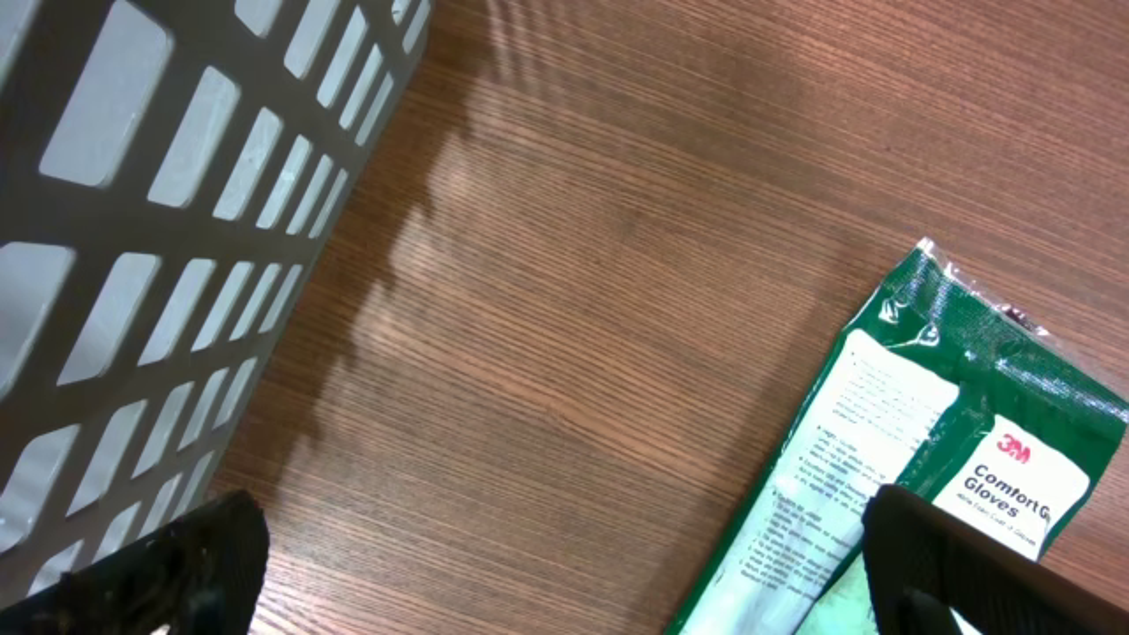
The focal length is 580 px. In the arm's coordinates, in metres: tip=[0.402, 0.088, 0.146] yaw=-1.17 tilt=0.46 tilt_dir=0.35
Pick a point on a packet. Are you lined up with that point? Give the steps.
Packet: pixel (949, 408)
Where the gripper would land: (554, 397)
Error right in the image ≈ 0.169 m
Error up in the image ≈ -0.002 m
Image right, in the arm's axes = (cos(yaw), sin(yaw)) = (cos(-1.17), sin(-1.17)) = (0.390, -0.921)
Image up, in the arm's axes = (-sin(yaw), cos(yaw)) = (0.921, 0.390)
Move = error right × image right + error up × image up = 0.169 × (0.390, -0.921) + (-0.002) × (0.921, 0.390) = (0.064, -0.156) m
Goal = tip + move = (0.402, 0.088) + (0.064, -0.156) = (0.466, -0.068) m
Distance to move = √(0.064² + (-0.156)²) = 0.169 m
Lined up (within 0.02 m)? 0.169 ≥ 0.02, so no
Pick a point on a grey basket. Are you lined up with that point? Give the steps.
Grey basket: pixel (194, 112)
Where the gripper would land: (554, 397)
Error right in the image ≈ -0.067 m
Error up in the image ≈ 0.070 m
Image right, in the arm's axes = (cos(yaw), sin(yaw)) = (cos(-1.17), sin(-1.17)) = (0.390, -0.921)
Image up, in the arm's axes = (-sin(yaw), cos(yaw)) = (0.921, 0.390)
Move = error right × image right + error up × image up = -0.067 × (0.390, -0.921) + 0.070 × (0.921, 0.390) = (0.038, 0.089) m
Goal = tip + move = (0.402, 0.088) + (0.038, 0.089) = (0.440, 0.177) m
Distance to move = √(0.038² + 0.089²) = 0.097 m
Lined up (within 0.02 m)? 0.097 ≥ 0.02, so no
